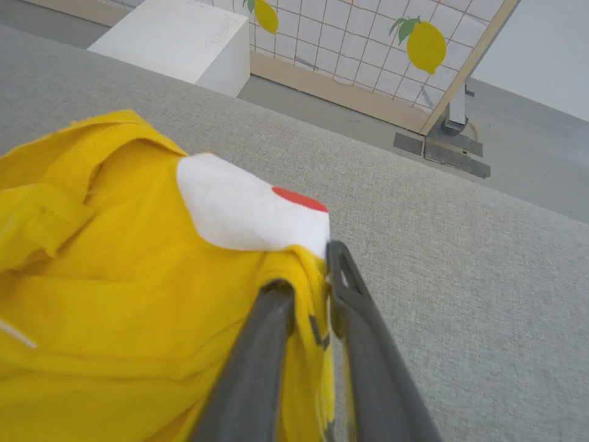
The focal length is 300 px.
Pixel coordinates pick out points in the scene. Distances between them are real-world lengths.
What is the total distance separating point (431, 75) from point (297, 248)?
0.681 meters

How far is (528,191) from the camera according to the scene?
2.387ft

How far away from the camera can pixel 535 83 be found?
72.4cm

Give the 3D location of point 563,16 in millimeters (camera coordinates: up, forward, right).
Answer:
(434, 593, 571)

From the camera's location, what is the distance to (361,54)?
0.643m

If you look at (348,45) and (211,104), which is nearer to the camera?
(211,104)

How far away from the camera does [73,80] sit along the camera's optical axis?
0.228m

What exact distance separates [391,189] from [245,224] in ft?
0.465

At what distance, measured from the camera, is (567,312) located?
0.607ft

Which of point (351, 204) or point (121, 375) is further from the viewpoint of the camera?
point (351, 204)

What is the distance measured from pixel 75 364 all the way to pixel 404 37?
0.696 meters

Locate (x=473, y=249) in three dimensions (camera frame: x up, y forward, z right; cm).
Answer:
(-1.9, 19.9, 12.1)

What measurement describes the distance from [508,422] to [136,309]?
0.187 m

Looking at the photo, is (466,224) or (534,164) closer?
(466,224)

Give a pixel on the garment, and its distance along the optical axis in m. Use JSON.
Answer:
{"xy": [95, 275], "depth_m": 0.127}

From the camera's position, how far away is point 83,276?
127mm

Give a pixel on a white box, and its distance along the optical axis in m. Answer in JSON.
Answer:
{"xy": [181, 43], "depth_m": 0.597}

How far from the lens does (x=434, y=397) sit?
0.148 m

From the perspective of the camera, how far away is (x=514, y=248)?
206 millimetres
